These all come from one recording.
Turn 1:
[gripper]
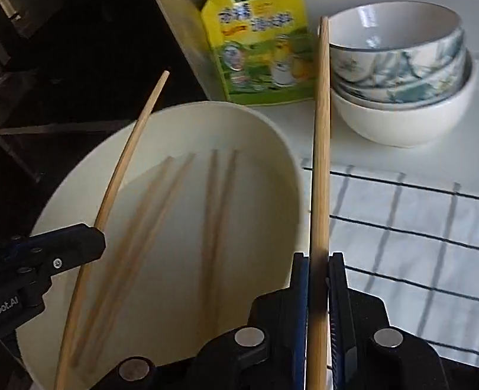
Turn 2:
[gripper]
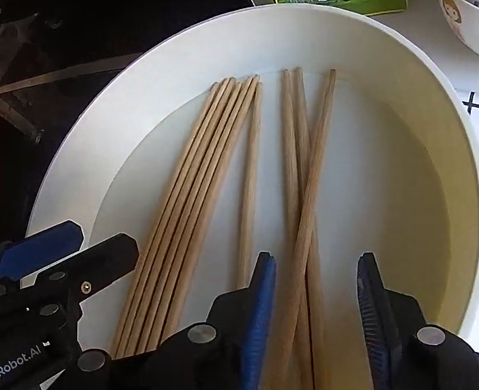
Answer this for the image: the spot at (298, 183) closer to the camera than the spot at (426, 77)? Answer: No
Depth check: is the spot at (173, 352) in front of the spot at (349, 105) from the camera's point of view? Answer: Yes
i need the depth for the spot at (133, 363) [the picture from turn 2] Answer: 78 mm
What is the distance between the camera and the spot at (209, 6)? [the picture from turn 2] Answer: 304 mm
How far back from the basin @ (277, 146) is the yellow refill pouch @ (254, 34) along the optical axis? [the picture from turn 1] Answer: 100 mm
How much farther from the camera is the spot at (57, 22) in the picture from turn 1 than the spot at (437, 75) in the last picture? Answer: 273 mm
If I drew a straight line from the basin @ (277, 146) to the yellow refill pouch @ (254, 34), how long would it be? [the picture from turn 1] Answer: 174 mm
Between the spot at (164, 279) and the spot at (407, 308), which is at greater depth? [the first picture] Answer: The spot at (164, 279)
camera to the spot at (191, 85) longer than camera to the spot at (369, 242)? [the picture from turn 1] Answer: Yes
